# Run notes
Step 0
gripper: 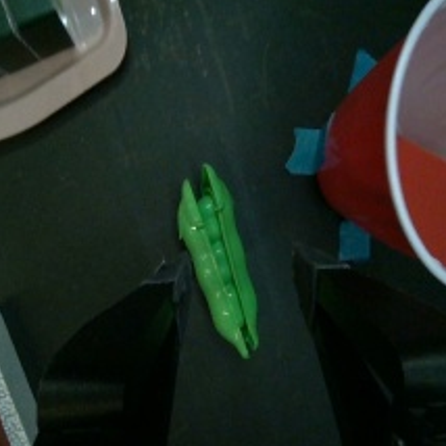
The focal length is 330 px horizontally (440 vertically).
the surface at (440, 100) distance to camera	0.197 metres
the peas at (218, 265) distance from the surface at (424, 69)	0.148 metres
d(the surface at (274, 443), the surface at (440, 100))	0.200 metres
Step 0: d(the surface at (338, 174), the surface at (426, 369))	0.132 metres
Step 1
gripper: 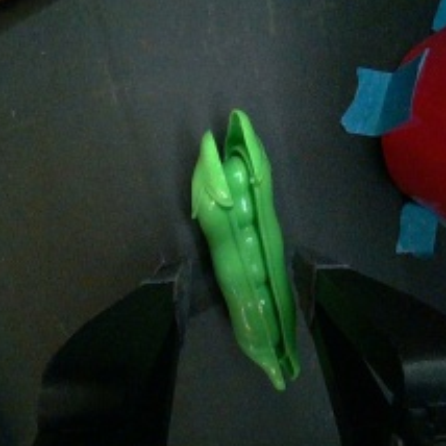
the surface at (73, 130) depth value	0.143 metres
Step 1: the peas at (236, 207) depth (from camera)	0.136 metres
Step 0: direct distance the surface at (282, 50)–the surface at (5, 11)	0.170 metres
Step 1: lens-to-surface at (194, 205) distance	0.139 metres
